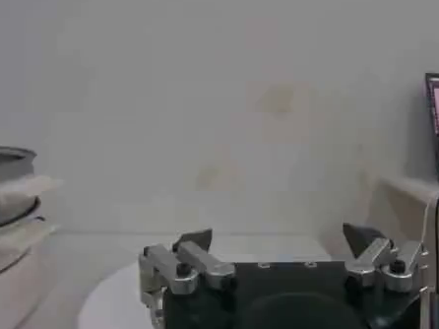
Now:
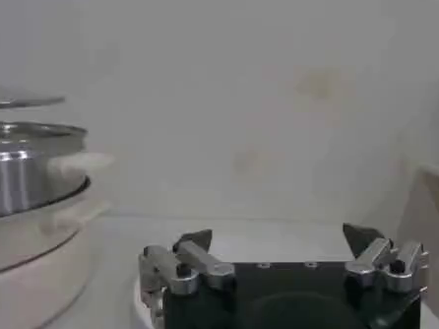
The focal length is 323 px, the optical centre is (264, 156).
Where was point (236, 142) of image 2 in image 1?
[199, 158]
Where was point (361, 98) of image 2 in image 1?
[320, 114]
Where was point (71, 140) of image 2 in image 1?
[18, 165]
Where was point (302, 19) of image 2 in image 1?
[260, 38]
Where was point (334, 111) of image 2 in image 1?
[294, 127]
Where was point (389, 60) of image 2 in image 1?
[345, 77]
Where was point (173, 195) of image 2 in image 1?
[137, 212]
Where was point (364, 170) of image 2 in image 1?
[325, 183]
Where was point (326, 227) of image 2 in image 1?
[289, 239]
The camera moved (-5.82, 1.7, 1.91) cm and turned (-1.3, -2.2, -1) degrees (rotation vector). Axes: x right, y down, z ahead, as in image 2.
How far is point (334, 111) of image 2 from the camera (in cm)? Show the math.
Match in image 1: (294, 127)
Lens distortion: small
Without the rotation = (294, 127) rotated by (1.3, 2.2, 1) degrees = (307, 120)
Parallax in x = 307 - 334 = -27 px
Pixels from centre = 307 - 264 = 43 px
Depth = (focal length * move right - pixels from centre * move ahead) / parallax = (323 * (-5.82) - 43 * 1.91) / (-27) = (-1879.86 - 82.13) / (-27) = -1961.99 / (-27) = 72.7 cm
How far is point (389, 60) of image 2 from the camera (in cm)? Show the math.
Match in image 1: (345, 77)
Lens distortion: small
Without the rotation = (345, 77) rotated by (1.3, 2.2, 1) degrees = (360, 70)
Parallax in x = 360 - 389 = -29 px
Pixels from centre = 360 - 264 = 96 px
Depth = (focal length * move right - pixels from centre * move ahead) / parallax = (323 * (-5.82) - 96 * 1.91) / (-29) = (-1879.86 - 183.36) / (-29) = -2063.22 / (-29) = 71.1 cm
